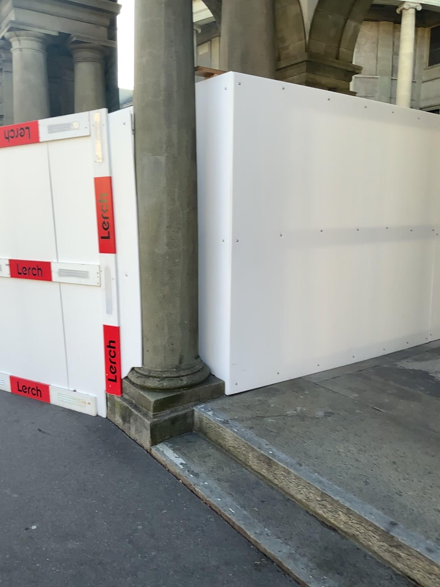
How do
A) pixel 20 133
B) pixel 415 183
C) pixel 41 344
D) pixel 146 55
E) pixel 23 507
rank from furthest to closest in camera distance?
1. pixel 415 183
2. pixel 41 344
3. pixel 20 133
4. pixel 146 55
5. pixel 23 507

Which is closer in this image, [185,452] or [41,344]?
[185,452]

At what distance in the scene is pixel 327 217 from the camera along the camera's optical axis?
3645 mm

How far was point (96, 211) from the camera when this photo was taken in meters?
3.27

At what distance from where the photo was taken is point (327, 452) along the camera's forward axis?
2598 mm

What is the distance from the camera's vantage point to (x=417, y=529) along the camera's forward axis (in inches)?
78.5

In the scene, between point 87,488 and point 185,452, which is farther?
point 185,452

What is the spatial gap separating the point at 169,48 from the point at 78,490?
2.57 metres

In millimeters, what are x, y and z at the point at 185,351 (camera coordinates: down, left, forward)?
(430, 226, 3283)

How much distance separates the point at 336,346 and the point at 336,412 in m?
0.96

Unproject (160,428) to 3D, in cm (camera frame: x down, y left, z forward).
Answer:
(90, 37, 309)

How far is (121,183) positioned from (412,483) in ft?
7.79

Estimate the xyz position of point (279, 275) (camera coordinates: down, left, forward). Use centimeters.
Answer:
(-8, -42, 342)

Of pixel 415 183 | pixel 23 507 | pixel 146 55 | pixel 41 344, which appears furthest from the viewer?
pixel 415 183

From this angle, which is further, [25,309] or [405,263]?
[405,263]

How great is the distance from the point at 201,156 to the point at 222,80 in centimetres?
51

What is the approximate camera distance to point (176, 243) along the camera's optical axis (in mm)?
3100

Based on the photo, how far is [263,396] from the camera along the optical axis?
3340 mm

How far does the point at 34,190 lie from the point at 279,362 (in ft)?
7.30

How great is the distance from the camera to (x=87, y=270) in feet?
11.3

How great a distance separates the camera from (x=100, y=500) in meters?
2.54

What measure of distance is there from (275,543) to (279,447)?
58cm

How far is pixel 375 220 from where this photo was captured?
401cm
